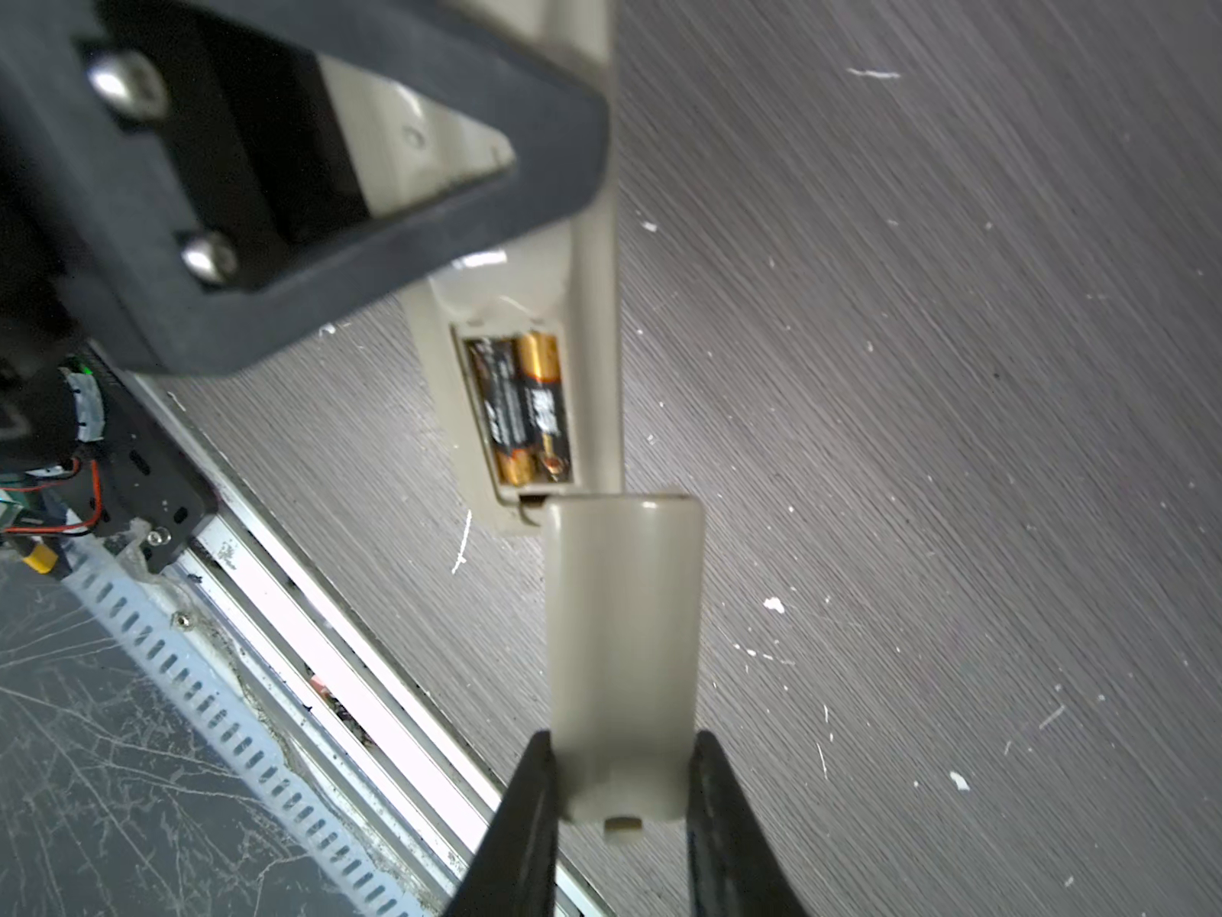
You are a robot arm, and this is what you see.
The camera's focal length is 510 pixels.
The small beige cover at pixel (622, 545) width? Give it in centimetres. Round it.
Approximately 2cm.
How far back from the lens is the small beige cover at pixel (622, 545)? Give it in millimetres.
Approximately 76mm.
